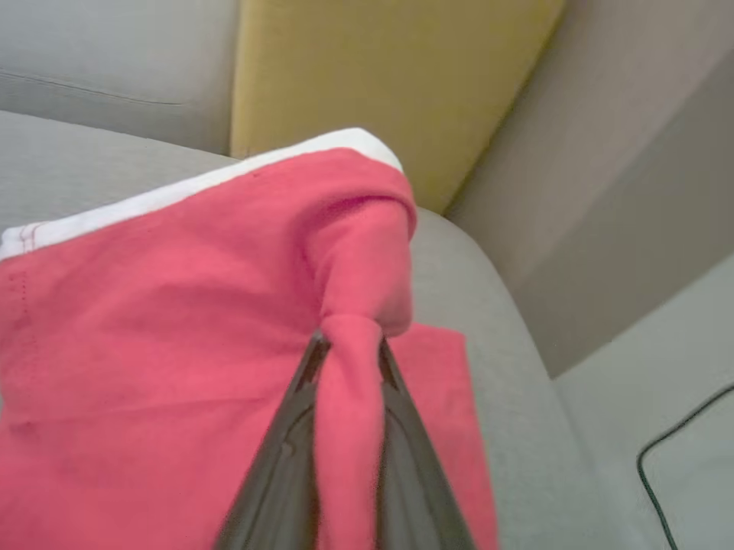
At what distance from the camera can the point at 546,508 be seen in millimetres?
212

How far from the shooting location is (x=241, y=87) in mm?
461

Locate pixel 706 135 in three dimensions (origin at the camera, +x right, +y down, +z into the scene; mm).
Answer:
(281, -115, 328)

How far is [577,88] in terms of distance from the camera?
407mm

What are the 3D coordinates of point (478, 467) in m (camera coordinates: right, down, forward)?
(0.059, 0.102, 0.194)

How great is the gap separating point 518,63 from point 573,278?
0.777ft

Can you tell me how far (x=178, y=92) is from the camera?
46.8 centimetres

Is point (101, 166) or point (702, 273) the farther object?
point (702, 273)

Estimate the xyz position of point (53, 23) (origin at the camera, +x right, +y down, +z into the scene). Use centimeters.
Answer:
(-37.7, -30.5, 43.8)

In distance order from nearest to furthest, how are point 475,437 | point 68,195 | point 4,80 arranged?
point 475,437 < point 68,195 < point 4,80

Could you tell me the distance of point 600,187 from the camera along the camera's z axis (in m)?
0.367

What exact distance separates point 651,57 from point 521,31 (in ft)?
0.386

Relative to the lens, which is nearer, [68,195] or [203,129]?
[68,195]

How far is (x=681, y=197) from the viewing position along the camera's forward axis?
374mm

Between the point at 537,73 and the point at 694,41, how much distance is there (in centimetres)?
16.6

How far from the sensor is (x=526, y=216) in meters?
0.445

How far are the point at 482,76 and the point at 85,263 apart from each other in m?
0.419

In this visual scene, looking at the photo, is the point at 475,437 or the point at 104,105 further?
the point at 104,105

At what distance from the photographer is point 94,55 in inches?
17.09

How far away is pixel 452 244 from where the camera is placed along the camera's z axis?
0.407 m

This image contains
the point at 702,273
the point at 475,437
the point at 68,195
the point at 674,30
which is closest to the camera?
the point at 475,437

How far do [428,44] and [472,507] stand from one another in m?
0.397

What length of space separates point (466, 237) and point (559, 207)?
0.095m
